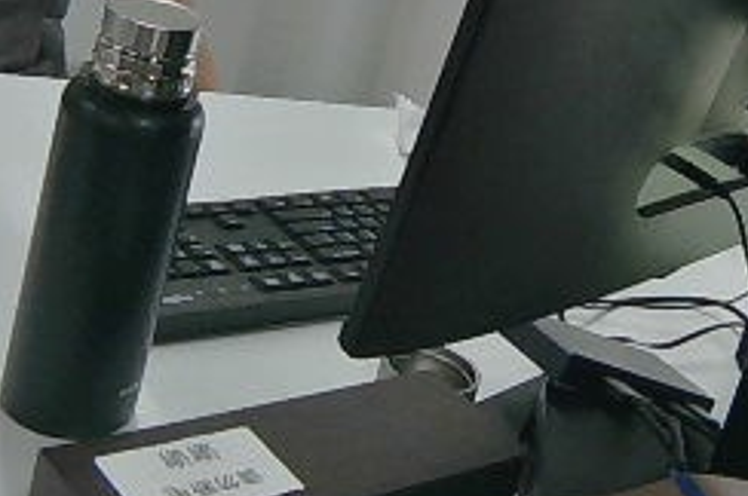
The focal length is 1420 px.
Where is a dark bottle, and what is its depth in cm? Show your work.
Location: (133, 117)
Edge pixels: (41, 201), (173, 232)
Size in pixels = √((173 − 41)² + (232 − 201)²) = 136 px
Actual size ≈ 6.5 cm
Depth = focal length × actual size ÷ size in pixels = 1420 × 6.5 ÷ 136 = 67.9 cm
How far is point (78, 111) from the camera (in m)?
0.679
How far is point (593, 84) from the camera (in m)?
0.638
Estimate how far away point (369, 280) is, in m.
0.601
